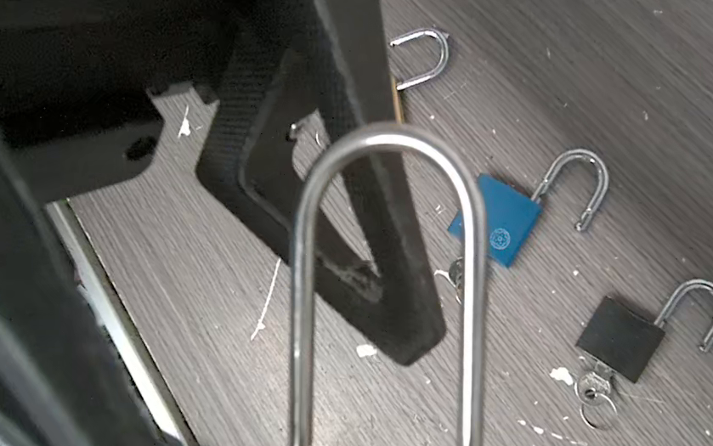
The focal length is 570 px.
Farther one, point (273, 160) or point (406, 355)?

Point (273, 160).

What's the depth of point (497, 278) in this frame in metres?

About 0.301 metres.

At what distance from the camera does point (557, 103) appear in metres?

About 0.312 metres.

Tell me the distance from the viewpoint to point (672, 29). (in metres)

About 0.300 metres.

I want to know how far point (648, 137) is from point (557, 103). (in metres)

About 0.050 metres.

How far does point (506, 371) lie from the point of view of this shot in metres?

About 0.288 metres.

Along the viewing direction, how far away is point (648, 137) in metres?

About 0.292 metres.

